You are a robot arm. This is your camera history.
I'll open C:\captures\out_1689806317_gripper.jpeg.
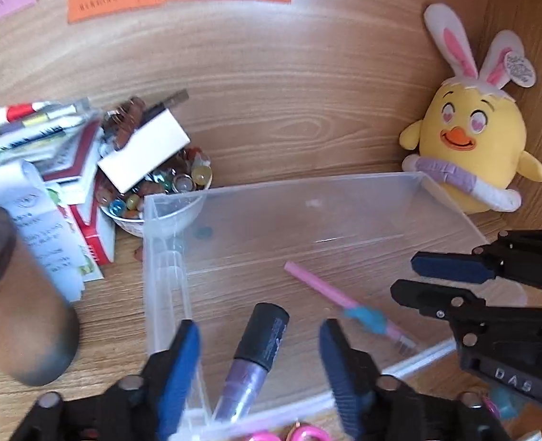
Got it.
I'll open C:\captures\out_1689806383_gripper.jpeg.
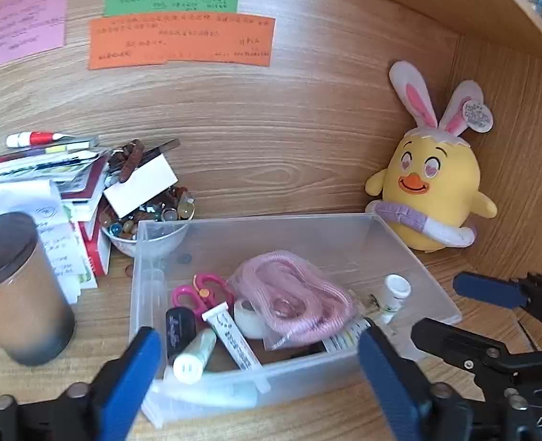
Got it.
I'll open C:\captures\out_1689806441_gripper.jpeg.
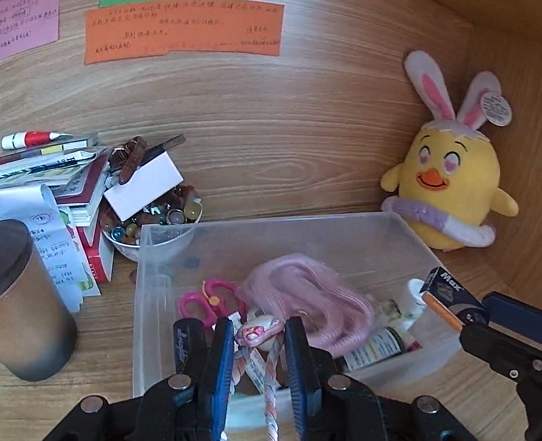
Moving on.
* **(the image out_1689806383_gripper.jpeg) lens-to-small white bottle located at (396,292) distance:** 25 cm
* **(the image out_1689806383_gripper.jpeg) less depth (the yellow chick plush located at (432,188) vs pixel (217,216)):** the yellow chick plush located at (432,188)
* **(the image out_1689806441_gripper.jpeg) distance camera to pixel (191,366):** 8 cm
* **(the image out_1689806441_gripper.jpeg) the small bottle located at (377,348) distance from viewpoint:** 19 cm
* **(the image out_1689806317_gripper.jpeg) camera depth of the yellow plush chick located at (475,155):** 27 cm
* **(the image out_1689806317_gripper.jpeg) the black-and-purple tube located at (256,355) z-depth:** 17 cm
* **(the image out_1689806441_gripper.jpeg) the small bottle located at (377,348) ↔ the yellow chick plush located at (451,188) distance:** 24 cm
